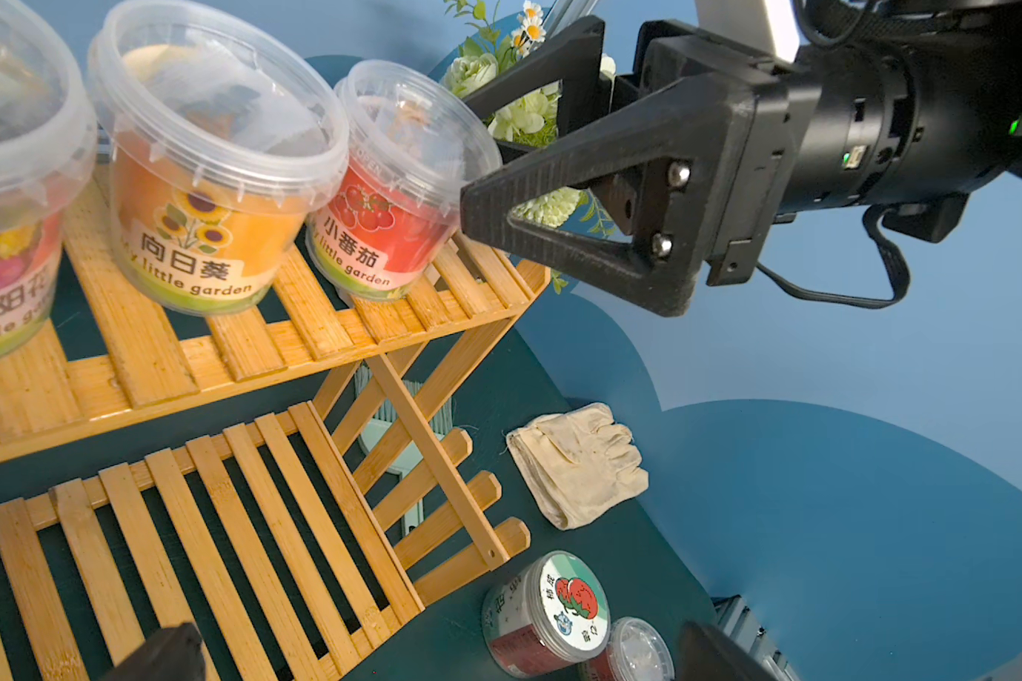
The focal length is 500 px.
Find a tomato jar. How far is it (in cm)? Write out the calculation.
Position in the image: (420, 144)
Edge pixels: (317, 268), (445, 89)
Span in pixels = √((445 - 317)² + (268 - 89)²) = 220 px
Real span ≈ 8.8 cm
Distance from the camera = focal length · real span / span in pixels = 500 · 8.8 / 220 = 20.0 cm
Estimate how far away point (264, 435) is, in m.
0.437
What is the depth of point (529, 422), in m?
0.634
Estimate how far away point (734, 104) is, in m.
0.133
